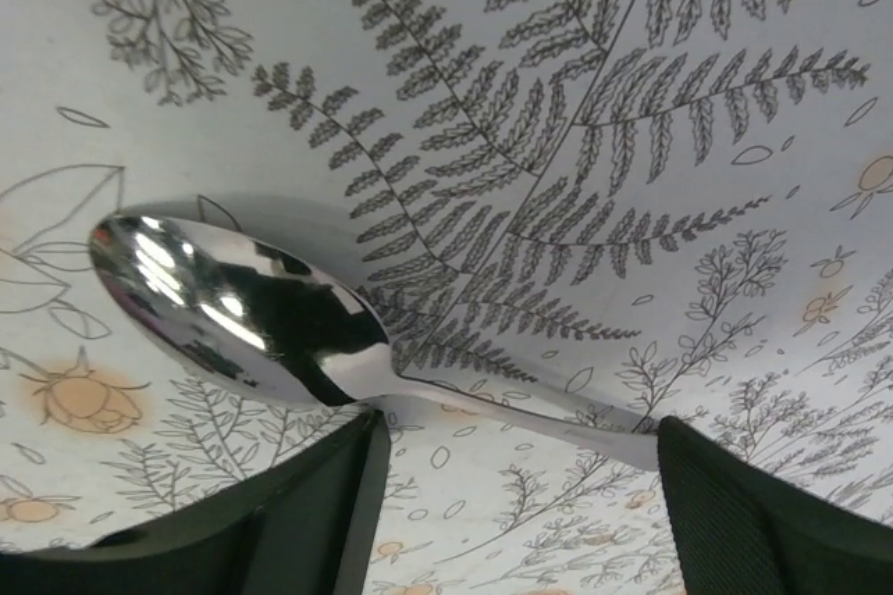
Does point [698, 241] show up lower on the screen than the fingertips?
No.
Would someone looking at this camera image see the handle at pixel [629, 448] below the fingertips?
Yes.
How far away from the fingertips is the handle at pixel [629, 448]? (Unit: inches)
2.1 inches.
